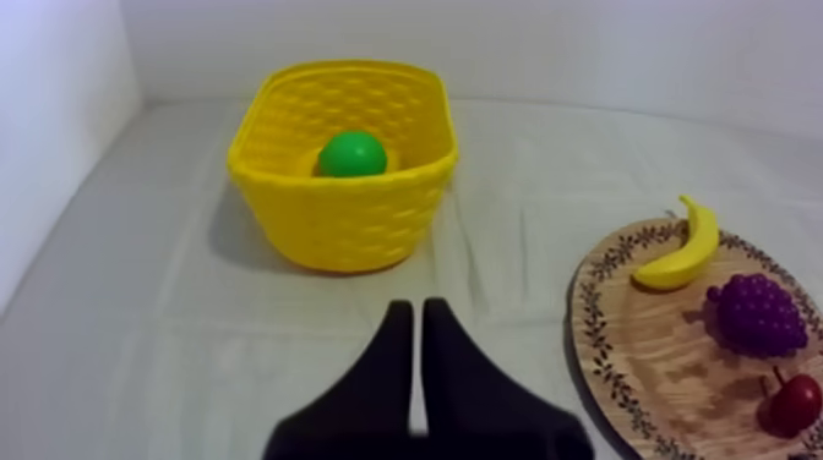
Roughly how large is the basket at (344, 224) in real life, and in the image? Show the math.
Real span ≈ 18.2 cm
Edge pixels: (228, 166), (453, 166)
Span in the image = 453 - 228 = 225 px
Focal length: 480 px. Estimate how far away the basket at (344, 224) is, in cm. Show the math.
Depth = focal length * real span / span in the image = 480 * 18.2 / 225 = 38.8 cm
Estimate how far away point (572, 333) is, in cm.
39.1
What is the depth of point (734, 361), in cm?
35.6
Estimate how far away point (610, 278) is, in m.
0.434
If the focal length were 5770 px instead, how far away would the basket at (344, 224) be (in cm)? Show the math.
Depth = focal length * real span / span in the image = 5770 * 18.2 / 225 = 466.7 cm
